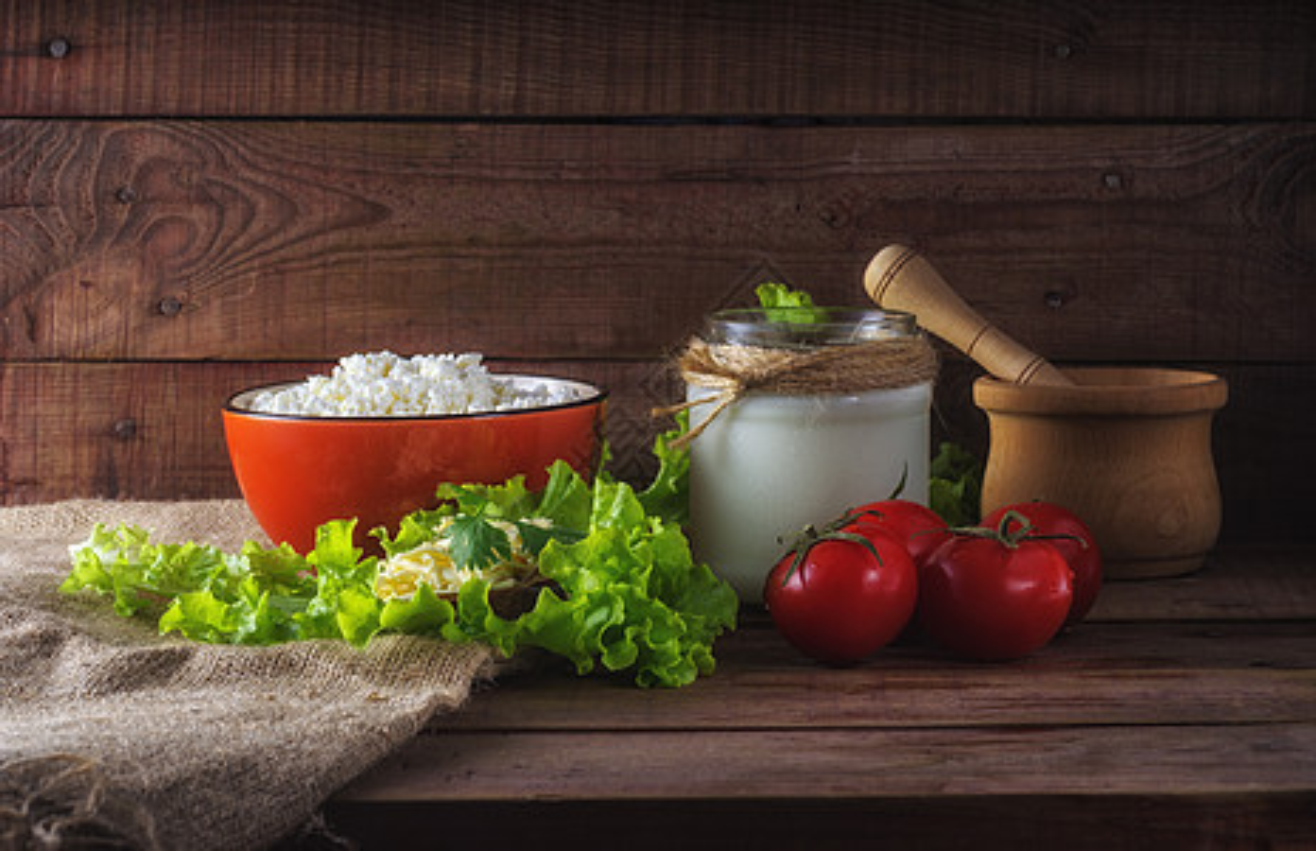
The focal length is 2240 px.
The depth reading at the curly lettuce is 85.2 centimeters.
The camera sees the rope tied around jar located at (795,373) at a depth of 92.8 centimeters.
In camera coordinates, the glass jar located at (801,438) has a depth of 94.0 centimeters.
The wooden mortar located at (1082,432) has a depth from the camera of 99.1 centimeters.
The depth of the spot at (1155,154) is 110.8 centimeters.
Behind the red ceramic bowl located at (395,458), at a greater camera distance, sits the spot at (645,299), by 16.7 centimeters.
